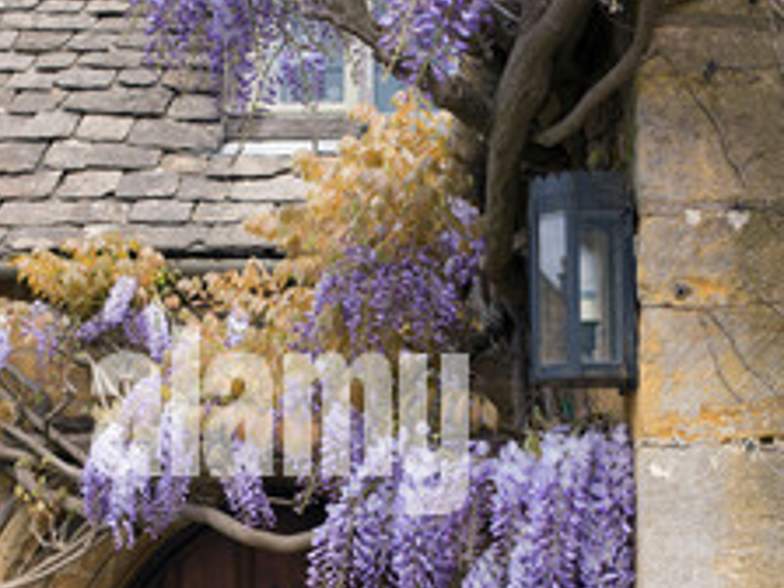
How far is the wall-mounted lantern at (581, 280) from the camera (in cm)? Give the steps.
Opposite edges: (580, 171), (583, 385)
True size ~ 35.2 cm
Size in the image = sqrt((583 - 580)**2 + (385 - 171)**2) = 214 px
Focal length ~ 1340 px
Depth = focal length * true size / size in the image = 1340 * 35.2 / 214 = 220.4 cm
